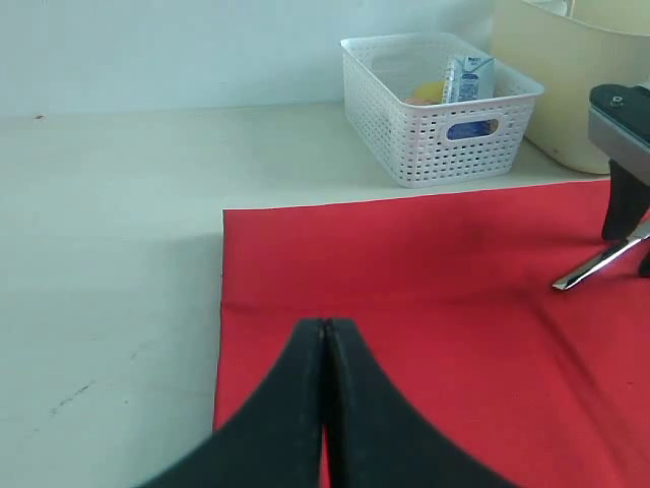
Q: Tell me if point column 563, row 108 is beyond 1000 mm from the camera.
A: No.
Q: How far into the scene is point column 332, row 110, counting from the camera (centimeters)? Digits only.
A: 65.4
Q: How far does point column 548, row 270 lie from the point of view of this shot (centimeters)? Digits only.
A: 39.1
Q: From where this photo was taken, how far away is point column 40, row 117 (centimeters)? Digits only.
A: 63.3
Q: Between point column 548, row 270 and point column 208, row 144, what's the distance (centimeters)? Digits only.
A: 37.9
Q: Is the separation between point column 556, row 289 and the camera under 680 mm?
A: Yes.
